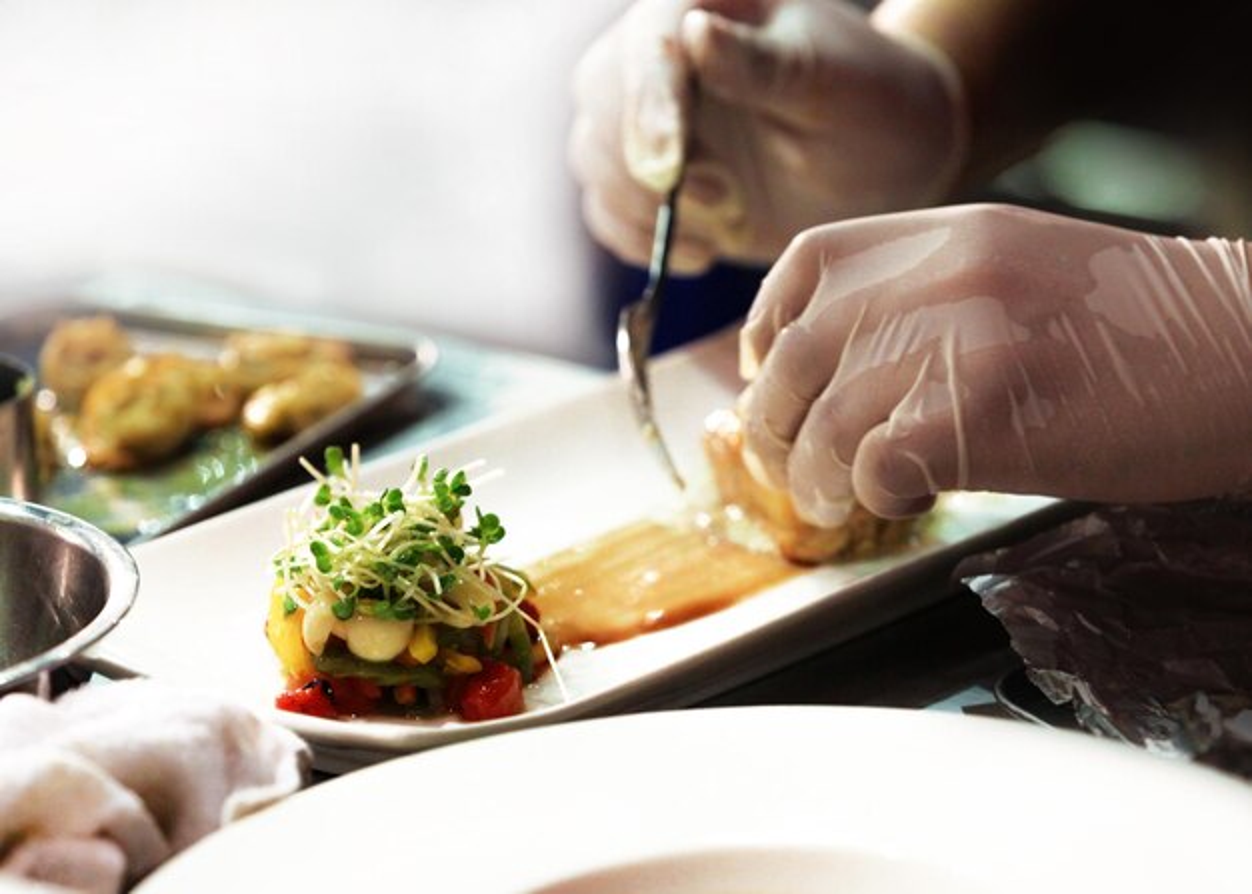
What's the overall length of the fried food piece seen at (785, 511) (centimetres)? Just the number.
6.3
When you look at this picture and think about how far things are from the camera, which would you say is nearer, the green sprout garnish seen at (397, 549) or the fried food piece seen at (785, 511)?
green sprout garnish
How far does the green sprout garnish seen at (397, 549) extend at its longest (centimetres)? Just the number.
6.8
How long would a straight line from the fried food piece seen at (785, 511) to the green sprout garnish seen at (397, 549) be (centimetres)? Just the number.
16.3
